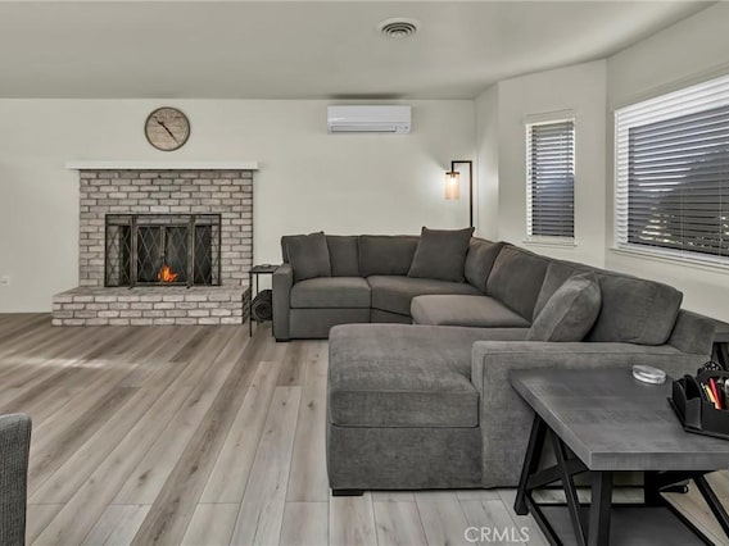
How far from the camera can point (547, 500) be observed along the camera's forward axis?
6.91 ft

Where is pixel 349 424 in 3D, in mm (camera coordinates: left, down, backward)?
(60, 606, -2091)

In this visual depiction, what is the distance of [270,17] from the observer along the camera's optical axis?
3.32 m

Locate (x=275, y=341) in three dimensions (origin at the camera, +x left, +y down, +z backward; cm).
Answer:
(80, 62, -469)

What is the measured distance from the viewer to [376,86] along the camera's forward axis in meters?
5.16

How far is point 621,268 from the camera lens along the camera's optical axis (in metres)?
4.19

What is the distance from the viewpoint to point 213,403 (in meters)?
3.14

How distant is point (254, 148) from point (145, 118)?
1235mm

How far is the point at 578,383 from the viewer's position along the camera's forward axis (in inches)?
74.1

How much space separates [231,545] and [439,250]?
3788 millimetres

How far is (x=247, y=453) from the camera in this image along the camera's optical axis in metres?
2.49

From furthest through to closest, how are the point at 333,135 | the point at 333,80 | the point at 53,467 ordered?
the point at 333,135 → the point at 333,80 → the point at 53,467

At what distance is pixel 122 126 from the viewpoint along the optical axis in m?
5.73

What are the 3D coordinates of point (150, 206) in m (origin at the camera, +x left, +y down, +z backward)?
(2.38, -0.74, -5.77)

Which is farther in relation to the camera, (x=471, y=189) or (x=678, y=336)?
(x=471, y=189)

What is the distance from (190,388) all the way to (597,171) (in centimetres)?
365

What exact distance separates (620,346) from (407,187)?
4.06 meters

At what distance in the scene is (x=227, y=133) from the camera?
5817 mm

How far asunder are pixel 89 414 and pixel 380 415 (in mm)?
1838

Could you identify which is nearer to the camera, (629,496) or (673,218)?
(629,496)

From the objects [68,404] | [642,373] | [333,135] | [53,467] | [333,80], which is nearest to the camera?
[642,373]

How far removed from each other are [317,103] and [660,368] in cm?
469

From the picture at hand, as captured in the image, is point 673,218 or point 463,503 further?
point 673,218
